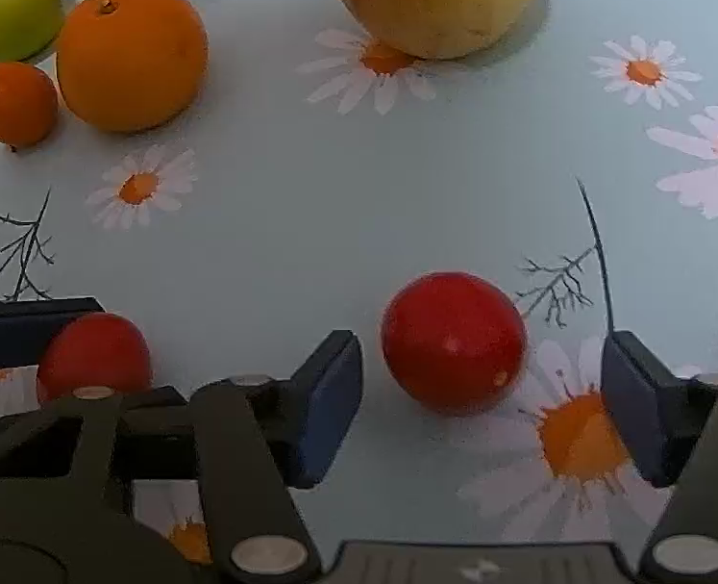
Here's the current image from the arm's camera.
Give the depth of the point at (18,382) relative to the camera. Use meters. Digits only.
0.20

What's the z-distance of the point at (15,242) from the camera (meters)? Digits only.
0.23

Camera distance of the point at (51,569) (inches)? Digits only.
2

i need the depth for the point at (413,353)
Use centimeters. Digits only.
15

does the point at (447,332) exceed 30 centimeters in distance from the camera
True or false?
false

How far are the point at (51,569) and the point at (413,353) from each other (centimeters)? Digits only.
10

